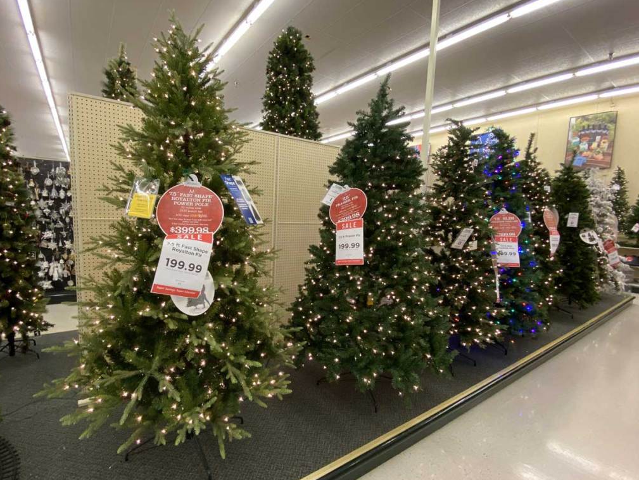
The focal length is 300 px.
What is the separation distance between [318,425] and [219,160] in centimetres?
185

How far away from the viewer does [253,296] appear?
162cm

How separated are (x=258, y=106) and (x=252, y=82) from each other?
184cm

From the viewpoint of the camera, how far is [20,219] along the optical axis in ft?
8.51

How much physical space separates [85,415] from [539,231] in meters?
4.85

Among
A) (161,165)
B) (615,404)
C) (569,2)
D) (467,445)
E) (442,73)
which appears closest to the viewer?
(161,165)

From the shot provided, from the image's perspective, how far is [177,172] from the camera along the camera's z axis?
1478 mm

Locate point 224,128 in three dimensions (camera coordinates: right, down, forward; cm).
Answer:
(-51, -59, 161)

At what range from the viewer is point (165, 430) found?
132 centimetres

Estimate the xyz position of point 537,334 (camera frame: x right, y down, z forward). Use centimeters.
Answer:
(278, 120, 381)

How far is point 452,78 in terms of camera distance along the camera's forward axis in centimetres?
706

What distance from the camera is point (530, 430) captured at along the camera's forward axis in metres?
2.24

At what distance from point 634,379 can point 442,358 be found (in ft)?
8.14

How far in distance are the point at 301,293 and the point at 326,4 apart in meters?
4.87

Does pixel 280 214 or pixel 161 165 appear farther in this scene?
pixel 280 214

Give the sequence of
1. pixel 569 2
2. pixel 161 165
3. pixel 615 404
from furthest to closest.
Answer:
pixel 569 2, pixel 615 404, pixel 161 165

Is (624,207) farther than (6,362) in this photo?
Yes

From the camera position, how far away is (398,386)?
6.53 feet

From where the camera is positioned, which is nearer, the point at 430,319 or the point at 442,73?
the point at 430,319

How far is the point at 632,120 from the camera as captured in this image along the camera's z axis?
7.71 metres

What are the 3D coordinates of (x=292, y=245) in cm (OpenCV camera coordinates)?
(-31, 7, 337)

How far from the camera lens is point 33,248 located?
8.90 ft

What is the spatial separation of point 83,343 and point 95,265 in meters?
1.05
